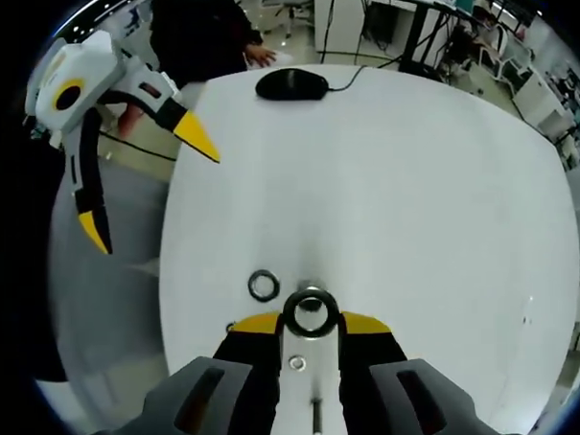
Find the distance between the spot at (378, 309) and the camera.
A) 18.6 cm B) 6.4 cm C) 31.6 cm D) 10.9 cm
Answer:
A)
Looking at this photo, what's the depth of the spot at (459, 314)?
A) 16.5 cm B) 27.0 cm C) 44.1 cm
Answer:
A)
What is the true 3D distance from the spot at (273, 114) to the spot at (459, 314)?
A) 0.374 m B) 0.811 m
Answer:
A)
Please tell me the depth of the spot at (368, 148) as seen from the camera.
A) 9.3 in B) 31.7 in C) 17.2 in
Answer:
A)
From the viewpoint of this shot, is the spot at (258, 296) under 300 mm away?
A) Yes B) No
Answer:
A)
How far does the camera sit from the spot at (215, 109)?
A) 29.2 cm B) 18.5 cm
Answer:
A)
